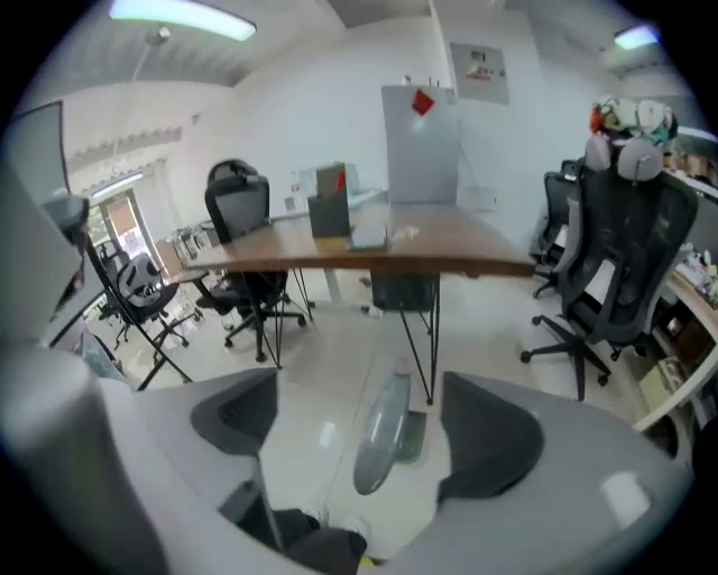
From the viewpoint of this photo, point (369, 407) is 70 cm away.
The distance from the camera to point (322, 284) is 171 cm.
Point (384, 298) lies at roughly 123 cm from the camera.
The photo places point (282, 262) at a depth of 33 cm.
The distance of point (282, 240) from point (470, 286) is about 154 cm.
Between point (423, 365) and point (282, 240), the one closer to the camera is point (282, 240).
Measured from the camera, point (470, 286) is 138 cm away.
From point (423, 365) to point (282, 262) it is 87 cm.
